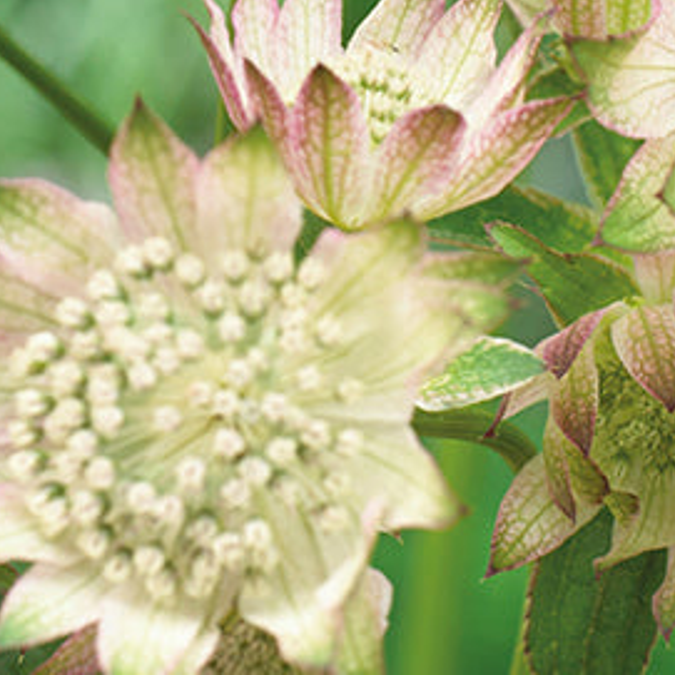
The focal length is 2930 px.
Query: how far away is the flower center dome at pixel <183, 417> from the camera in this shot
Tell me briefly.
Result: Around 0.123m.
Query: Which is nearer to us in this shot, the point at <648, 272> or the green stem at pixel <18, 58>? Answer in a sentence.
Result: The point at <648, 272> is the nearer one.
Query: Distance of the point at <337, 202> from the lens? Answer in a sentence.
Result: The depth is 0.125m.
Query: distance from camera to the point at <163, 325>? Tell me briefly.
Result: Roughly 0.122m.
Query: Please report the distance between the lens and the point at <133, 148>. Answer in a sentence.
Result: It's roughly 0.119m from the lens.
